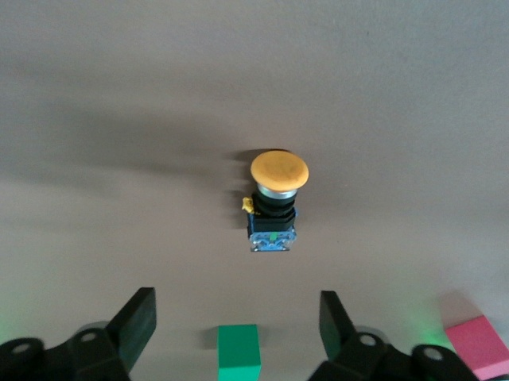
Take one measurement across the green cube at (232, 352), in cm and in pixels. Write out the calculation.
True span ≈ 4.9 cm
Opposite edges: (217, 352), (259, 352)
Span in the image = 259 - 217 = 42 px
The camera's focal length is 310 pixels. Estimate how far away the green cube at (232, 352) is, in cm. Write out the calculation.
Depth = focal length · true span / span in the image = 310 · 4.9 / 42 = 36.2 cm
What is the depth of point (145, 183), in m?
0.225
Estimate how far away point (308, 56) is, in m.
0.178
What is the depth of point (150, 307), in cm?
14.8
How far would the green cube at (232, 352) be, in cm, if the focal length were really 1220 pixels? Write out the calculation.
Depth = focal length · true span / span in the image = 1220 · 4.9 / 42 = 142.3 cm
